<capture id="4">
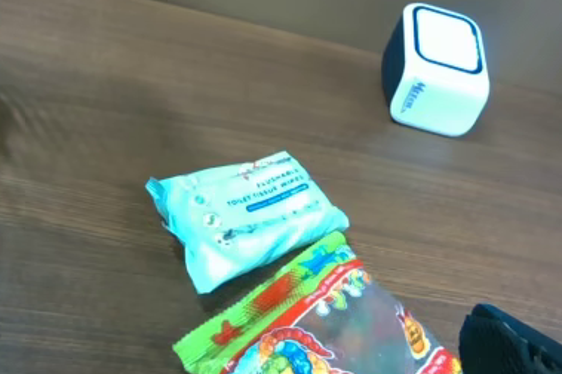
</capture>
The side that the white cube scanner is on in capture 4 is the right.
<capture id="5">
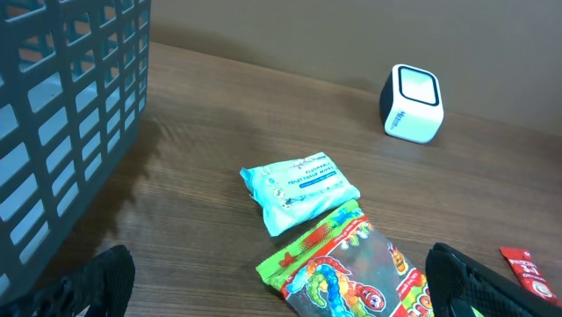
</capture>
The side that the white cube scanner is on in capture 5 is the right.
